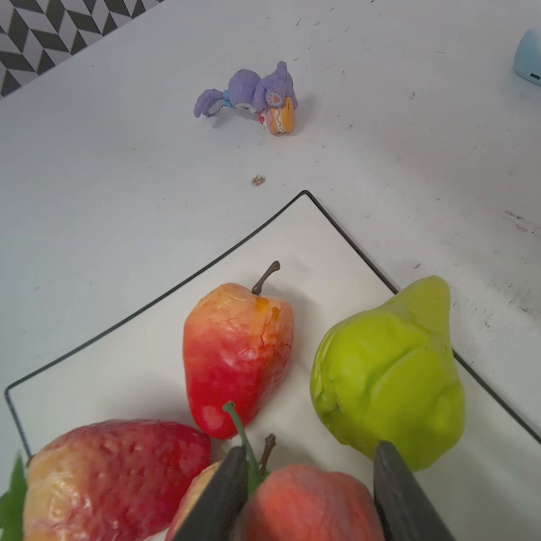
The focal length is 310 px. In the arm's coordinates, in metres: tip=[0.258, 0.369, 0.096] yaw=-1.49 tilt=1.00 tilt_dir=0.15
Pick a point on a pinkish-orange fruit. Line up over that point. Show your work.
Pinkish-orange fruit: pixel (305, 512)
Spot straight below the gripper: (283, 459)
Gap right in the image ≈ 0.007 m
Gap up in the image ≈ -0.011 m
Image right, in the arm's axes = (cos(yaw), sin(yaw)) = (cos(-1.49), sin(-1.49)) = (0.081, -0.997)
Image up, in the arm's axes = (-sin(yaw), cos(yaw)) = (0.997, 0.081)
Move = gap right × image right + gap up × image up = 0.007 × (0.081, -0.997) + (-0.011) × (0.997, 0.081) = (-0.010, -0.008) m
Target = tip + move = (0.258, 0.369) + (-0.010, -0.008) = (0.248, 0.361) m
Distance to move = √((-0.010)² + (-0.008)²) = 0.013 m
Lined up already (within 0.02 m)? 0.013 < 0.02, so yes
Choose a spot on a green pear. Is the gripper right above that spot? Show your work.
Green pear: pixel (387, 374)
Spot straight below the gripper: (283, 459)
Gap right in the image ≈ 0.039 m
Gap up in the image ≈ 0.029 m
Image right, in the arm's axes = (cos(yaw), sin(yaw)) = (cos(-1.49), sin(-1.49)) = (0.081, -0.997)
Image up, in the arm's axes = (-sin(yaw), cos(yaw)) = (0.997, 0.081)
Move = gap right × image right + gap up × image up = 0.039 × (0.081, -0.997) + 0.029 × (0.997, 0.081) = (0.032, -0.037) m
Target = tip + move = (0.258, 0.369) + (0.032, -0.037) = (0.290, 0.332) m
Distance to move = √(0.032² + (-0.037)²) = 0.049 m
Lined up (within 0.02 m)? 0.049 ≥ 0.02, so no
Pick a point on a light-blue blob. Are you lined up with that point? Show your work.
Light-blue blob: pixel (532, 63)
Spot straight below the gripper: (283, 459)
Gap right in the image ≈ 0.198 m
Gap up in the image ≈ 0.266 m
Image right, in the arm's axes = (cos(yaw), sin(yaw)) = (cos(-1.49), sin(-1.49)) = (0.081, -0.997)
Image up, in the arm's axes = (-sin(yaw), cos(yaw)) = (0.997, 0.081)
Move = gap right × image right + gap up × image up = 0.198 × (0.081, -0.997) + 0.266 × (0.997, 0.081) = (0.281, -0.176) m
Target = tip + move = (0.258, 0.369) + (0.281, -0.176) = (0.539, 0.193) m
Distance to move = √(0.281² + (-0.176)²) = 0.332 m
Lined up (within 0.02 m)? 0.332 ≥ 0.02, so no
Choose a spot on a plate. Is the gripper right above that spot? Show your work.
Plate: pixel (134, 374)
Spot straight below the gripper: (283, 459)
Gap right in the image ≈ -0.100 m
Gap up in the image ≈ 0.047 m
Image right, in the arm's axes = (cos(yaw), sin(yaw)) = (cos(-1.49), sin(-1.49)) = (0.081, -0.997)
Image up, in the arm's axes = (-sin(yaw), cos(yaw)) = (0.997, 0.081)
Move = gap right × image right + gap up × image up = -0.100 × (0.081, -0.997) + 0.047 × (0.997, 0.081) = (0.039, 0.104) m
Target = tip + move = (0.258, 0.369) + (0.039, 0.104) = (0.297, 0.473) m
Distance to move = √(0.039² + 0.104²) = 0.111 m
Lined up (within 0.02 m)? 0.111 ≥ 0.02, so no
